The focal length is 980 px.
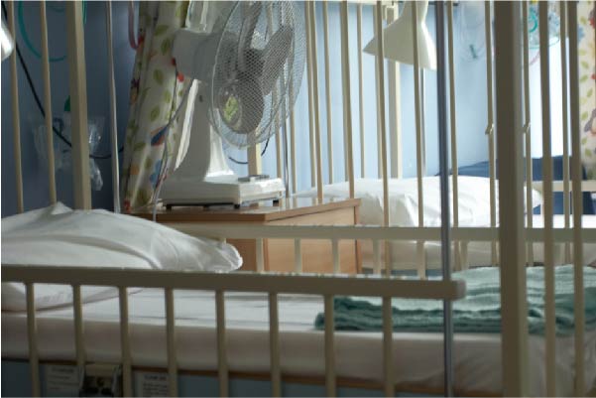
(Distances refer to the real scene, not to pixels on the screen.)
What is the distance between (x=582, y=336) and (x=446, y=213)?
0.34 m

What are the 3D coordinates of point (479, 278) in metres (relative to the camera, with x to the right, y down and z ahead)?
(0.38, 0.16, 2.02)

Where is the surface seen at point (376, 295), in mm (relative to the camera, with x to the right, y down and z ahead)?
(111, 136, 1385)

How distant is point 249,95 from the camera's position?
2.25m

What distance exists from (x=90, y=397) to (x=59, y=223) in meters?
0.52

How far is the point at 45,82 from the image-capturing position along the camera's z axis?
2.44 m

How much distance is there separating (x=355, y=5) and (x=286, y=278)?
10.6 ft

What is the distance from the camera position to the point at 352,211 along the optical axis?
286 cm

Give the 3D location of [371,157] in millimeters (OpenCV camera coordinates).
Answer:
(362, -205, 4820)

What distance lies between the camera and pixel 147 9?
2.66m

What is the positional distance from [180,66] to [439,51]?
4.13ft

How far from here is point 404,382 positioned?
1495 mm

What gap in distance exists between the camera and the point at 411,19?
2.89 meters

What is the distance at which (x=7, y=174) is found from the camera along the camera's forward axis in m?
2.87

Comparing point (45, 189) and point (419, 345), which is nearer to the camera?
point (419, 345)

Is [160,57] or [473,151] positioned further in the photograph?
[473,151]

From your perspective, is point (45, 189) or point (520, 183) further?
point (45, 189)

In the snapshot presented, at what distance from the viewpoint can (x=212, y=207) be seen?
2.58 meters

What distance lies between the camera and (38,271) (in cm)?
162

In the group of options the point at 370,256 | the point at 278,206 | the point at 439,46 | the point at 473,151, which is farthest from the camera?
the point at 473,151

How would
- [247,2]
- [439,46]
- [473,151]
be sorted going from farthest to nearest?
[473,151] → [247,2] → [439,46]

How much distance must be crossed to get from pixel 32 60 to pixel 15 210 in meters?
0.46

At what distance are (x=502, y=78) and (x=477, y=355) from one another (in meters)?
0.41
